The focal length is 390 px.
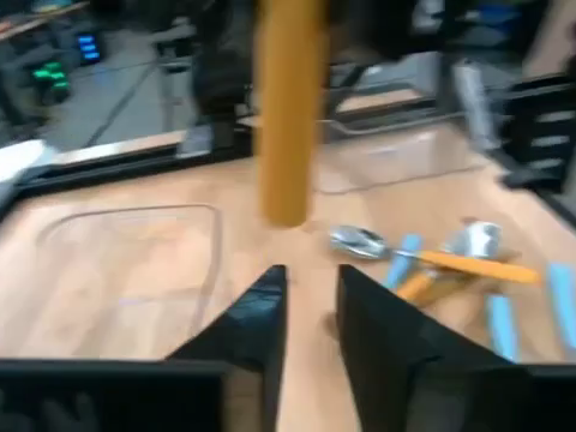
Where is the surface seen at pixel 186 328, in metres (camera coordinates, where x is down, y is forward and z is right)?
(0.107, 0.368, -0.097)

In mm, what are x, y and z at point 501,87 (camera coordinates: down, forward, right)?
(-165, 504, 272)

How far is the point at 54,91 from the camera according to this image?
13.184 ft

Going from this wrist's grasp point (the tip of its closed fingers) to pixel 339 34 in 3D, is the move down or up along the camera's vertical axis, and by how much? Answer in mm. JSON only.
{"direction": "up", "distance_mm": 70}

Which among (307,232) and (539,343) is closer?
(539,343)

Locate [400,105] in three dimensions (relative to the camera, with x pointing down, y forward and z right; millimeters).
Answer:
(-198, 702, 200)

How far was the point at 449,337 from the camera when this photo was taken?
0.218 ft

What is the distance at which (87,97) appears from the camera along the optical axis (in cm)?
417.1

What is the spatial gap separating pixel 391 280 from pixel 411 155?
261mm

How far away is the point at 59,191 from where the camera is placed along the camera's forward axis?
659mm

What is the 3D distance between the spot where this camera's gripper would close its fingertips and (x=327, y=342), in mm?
240

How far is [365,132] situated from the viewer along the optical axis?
0.65m

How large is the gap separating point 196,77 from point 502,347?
50.4 cm

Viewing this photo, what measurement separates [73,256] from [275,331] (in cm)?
50.5

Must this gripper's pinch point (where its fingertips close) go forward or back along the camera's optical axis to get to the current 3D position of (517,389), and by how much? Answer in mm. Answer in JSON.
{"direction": "back", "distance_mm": 69}

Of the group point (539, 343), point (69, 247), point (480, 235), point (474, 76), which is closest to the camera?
point (539, 343)

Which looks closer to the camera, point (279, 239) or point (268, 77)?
point (268, 77)

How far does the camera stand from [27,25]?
3.79m

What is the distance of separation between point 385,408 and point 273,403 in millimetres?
22

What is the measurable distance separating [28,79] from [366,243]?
4468 mm

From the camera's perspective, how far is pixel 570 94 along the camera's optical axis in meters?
0.64

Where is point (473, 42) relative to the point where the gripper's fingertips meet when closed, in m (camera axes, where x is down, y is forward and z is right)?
(-0.092, 0.054, 0.071)

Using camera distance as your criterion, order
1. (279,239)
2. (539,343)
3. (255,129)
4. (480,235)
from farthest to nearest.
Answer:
(255,129) > (279,239) > (480,235) > (539,343)

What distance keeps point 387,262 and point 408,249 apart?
0.03m

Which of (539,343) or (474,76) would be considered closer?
(539,343)

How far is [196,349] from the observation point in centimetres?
6.1

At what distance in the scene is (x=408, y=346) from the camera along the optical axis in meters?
0.07
